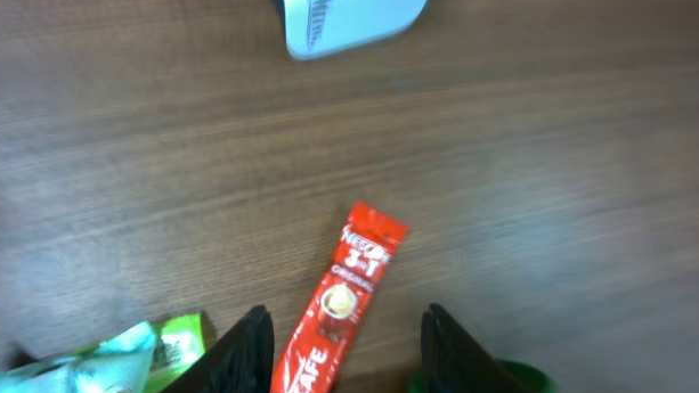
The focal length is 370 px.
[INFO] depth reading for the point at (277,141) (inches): 8.4
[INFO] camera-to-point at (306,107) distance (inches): 8.7
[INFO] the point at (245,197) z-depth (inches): 8.1
